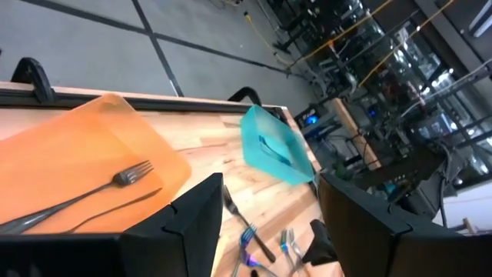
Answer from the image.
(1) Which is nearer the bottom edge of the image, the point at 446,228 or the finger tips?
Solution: the point at 446,228
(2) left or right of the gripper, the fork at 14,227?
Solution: left
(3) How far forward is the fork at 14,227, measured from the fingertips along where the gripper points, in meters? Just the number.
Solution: 0.125
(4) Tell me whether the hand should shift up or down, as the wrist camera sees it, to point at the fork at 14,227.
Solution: down
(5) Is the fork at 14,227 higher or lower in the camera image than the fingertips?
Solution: lower
